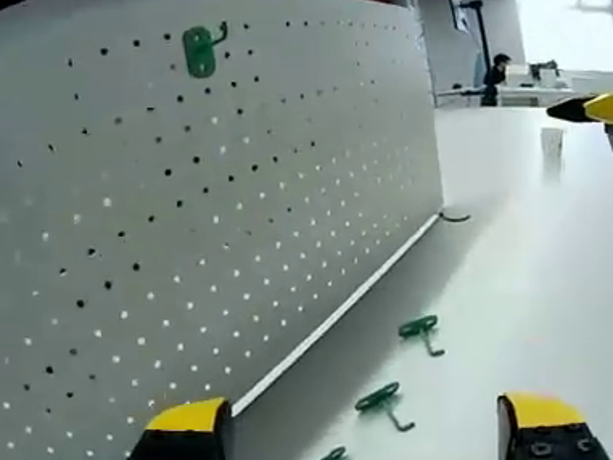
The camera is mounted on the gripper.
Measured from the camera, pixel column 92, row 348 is 204 mm away.
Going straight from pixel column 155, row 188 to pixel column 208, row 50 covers 118 mm.
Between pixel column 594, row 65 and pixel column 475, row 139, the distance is 5064 mm.
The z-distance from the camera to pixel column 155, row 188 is 233 mm.
